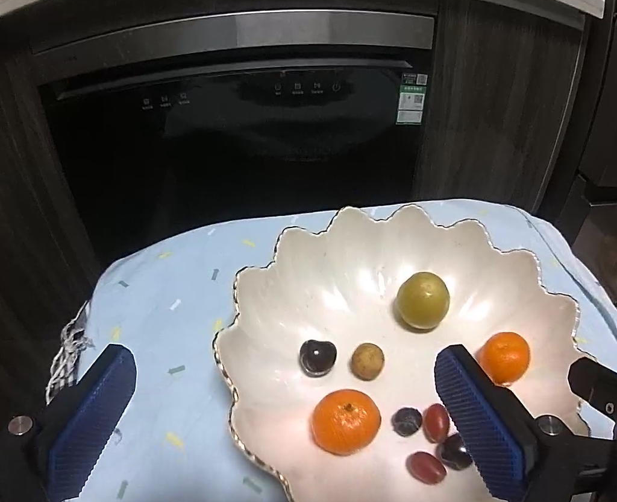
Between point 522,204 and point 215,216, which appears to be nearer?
point 215,216

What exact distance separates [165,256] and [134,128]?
9.03 inches

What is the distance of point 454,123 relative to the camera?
548mm

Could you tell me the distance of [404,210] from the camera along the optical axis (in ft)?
1.109

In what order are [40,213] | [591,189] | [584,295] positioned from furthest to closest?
[591,189]
[40,213]
[584,295]

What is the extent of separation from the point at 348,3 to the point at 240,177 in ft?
1.013

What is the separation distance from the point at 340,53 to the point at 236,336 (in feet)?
1.319

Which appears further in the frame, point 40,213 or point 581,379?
point 40,213

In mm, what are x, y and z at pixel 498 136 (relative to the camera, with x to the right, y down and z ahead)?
(339, -199, 571)

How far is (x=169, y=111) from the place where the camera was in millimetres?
469

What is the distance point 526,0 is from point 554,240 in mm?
373

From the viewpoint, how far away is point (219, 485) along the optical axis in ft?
0.696

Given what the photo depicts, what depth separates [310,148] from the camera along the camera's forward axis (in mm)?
548

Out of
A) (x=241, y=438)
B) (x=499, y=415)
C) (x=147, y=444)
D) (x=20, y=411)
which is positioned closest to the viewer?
(x=499, y=415)

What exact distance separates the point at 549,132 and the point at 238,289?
25.81 inches

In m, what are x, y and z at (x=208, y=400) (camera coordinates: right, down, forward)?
(-0.076, 0.116, 0.262)

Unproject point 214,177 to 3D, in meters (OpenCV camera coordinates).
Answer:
(-0.145, -0.114, 0.556)

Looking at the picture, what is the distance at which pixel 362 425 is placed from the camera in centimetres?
21.8

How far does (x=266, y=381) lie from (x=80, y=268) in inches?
21.23

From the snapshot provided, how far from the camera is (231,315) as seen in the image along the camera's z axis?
325 mm

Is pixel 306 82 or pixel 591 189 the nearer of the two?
pixel 306 82

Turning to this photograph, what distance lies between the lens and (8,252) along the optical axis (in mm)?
392

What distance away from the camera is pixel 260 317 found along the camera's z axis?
27.3 cm
